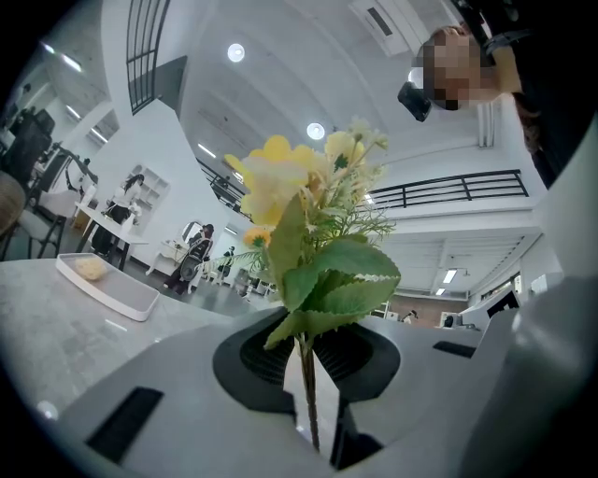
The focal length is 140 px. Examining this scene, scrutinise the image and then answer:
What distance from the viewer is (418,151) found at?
2812 millimetres

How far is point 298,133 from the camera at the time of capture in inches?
173.04

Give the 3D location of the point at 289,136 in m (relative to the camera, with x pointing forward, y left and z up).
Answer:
(4.615, 0.410, 3.832)

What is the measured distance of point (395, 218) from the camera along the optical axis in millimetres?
2213

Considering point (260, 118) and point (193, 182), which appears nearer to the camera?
point (193, 182)

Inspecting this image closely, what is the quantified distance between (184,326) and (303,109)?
18.331ft

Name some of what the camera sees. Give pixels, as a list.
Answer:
- thin stems [307,396]

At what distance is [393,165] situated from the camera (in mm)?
3399

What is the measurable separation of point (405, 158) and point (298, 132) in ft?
11.960

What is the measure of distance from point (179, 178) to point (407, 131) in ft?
19.780

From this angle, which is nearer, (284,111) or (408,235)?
(408,235)

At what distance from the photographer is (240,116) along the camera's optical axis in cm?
417.6

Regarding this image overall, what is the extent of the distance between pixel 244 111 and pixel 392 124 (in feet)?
16.629

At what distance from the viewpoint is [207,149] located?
5795 millimetres

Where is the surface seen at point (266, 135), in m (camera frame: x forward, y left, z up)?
(4.799, 1.323, 4.090)

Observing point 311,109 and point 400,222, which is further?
point 311,109

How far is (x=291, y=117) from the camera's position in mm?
3951

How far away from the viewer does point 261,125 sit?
175.35 inches
